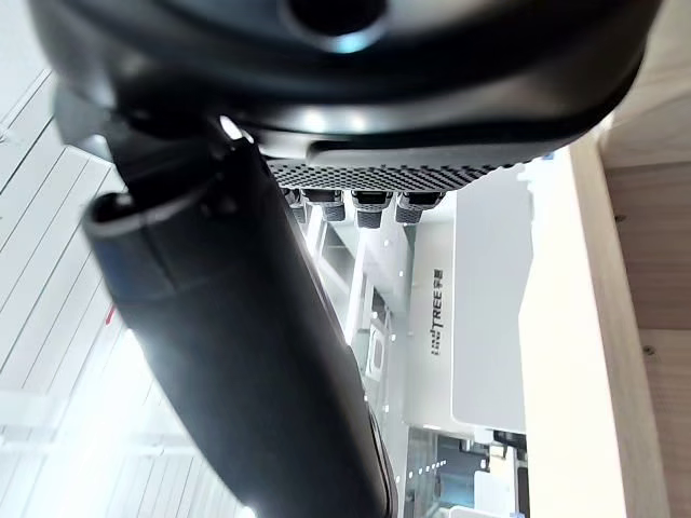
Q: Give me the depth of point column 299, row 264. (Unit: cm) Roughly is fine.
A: 6 cm
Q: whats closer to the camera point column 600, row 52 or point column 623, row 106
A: point column 600, row 52
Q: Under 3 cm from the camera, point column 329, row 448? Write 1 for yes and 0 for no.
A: 0
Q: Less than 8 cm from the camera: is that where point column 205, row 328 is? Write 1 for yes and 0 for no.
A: 1
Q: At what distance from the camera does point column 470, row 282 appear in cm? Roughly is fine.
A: 92 cm
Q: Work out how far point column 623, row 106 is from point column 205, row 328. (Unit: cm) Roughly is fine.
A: 25 cm
